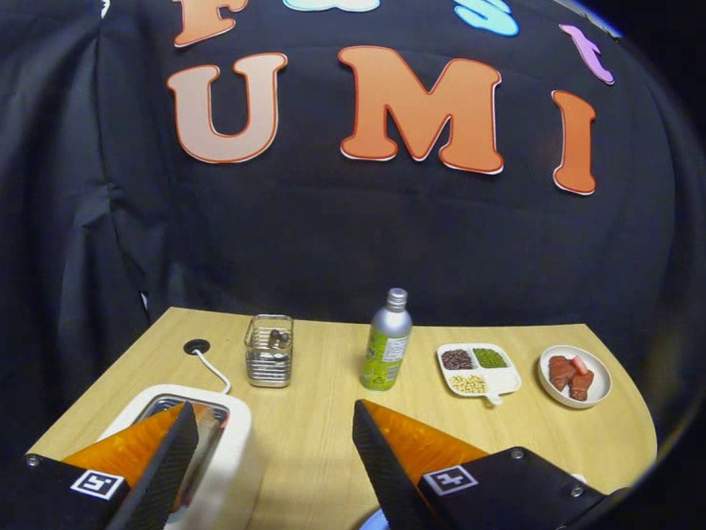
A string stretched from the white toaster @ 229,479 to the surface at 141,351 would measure 19.3 in.
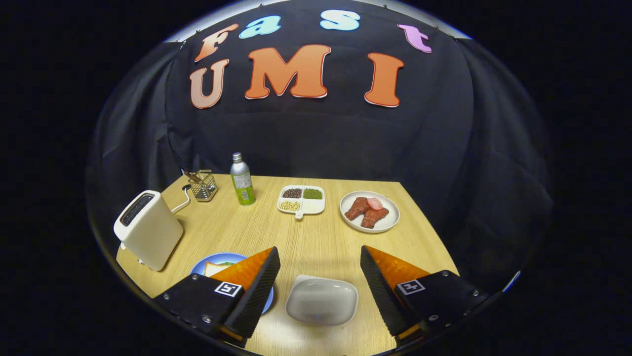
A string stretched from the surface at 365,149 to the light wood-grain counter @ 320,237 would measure 19.8 in.
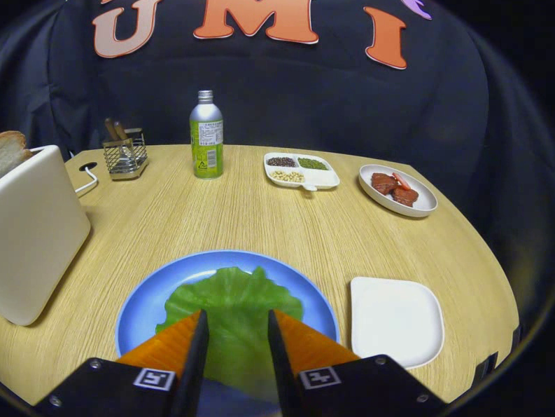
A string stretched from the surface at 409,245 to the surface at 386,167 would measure 11.9 in.
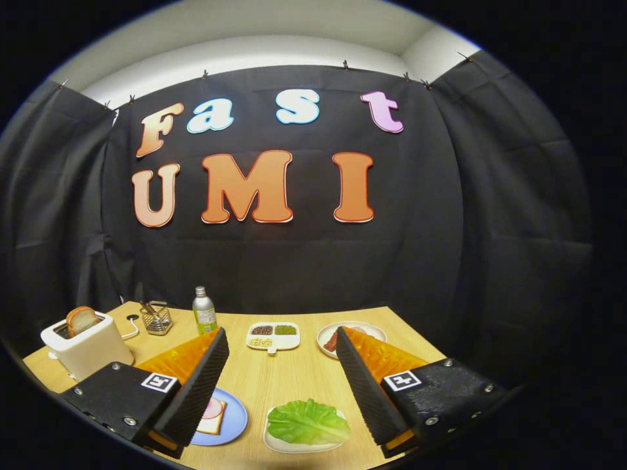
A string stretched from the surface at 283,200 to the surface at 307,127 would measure 14.7 in.
